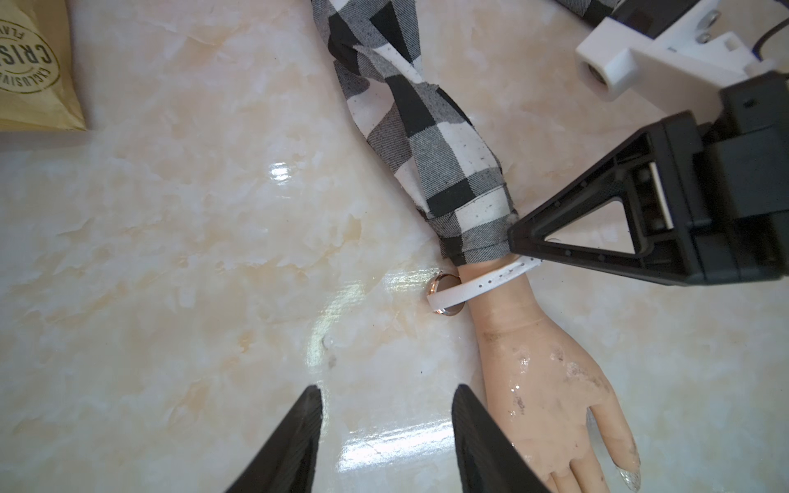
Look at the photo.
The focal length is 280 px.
Q: What's the lateral misalignment of the watch seen at x=448, y=297 relative to the jaws? Reply in plain English.
A: About 39 mm right, I think.
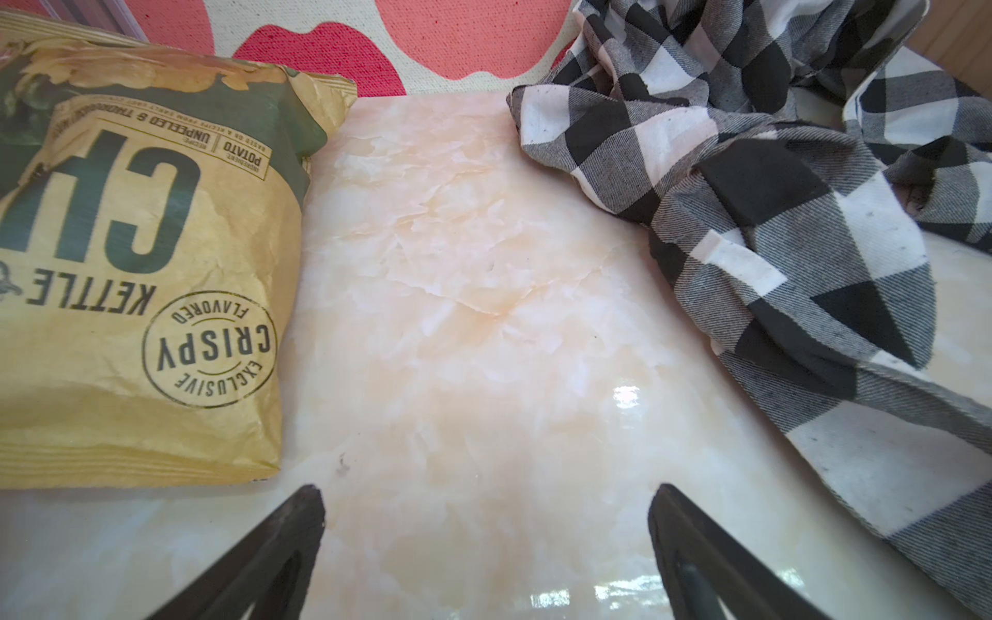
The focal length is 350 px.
Q: What's the lateral misalignment of the chip bag seen at x=133, y=257 relative to the jaws? Reply in plain English.
A: About 141 mm left, I think.
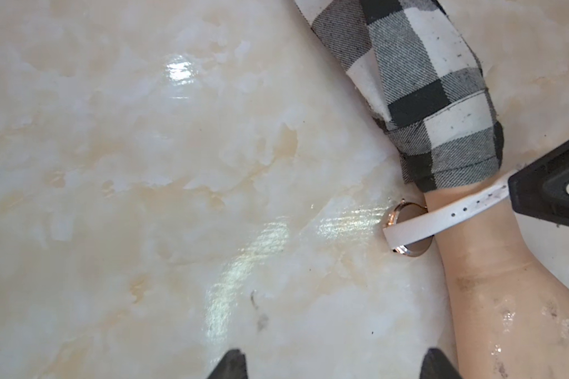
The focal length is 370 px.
Q: What's the lateral misalignment of the watch seen at x=435, y=219 relative to the jaws? Reply in plain English.
A: About 48 mm right, I think.
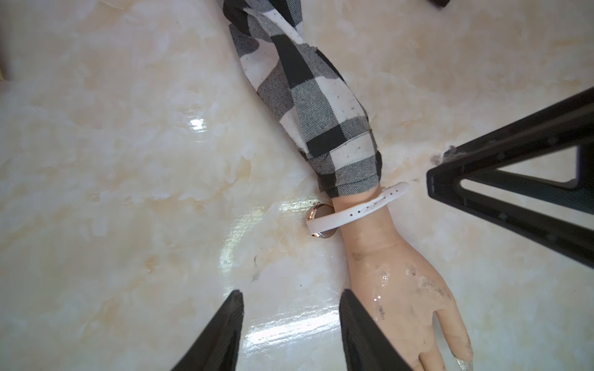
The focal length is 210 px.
Q: What's the lateral misalignment of the plaid cuff seen at x=350, y=167 relative to the jaws? Reply in plain English.
A: About 42 mm right, I think.
